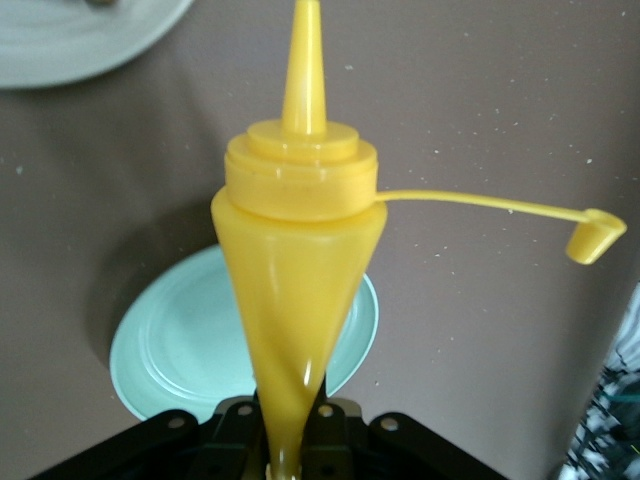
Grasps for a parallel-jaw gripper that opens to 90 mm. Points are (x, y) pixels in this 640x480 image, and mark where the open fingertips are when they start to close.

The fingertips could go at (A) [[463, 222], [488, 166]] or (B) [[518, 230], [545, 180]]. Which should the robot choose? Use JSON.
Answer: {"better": "B", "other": "slips"}

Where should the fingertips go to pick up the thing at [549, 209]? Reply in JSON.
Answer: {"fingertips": [[525, 232], [553, 180]]}

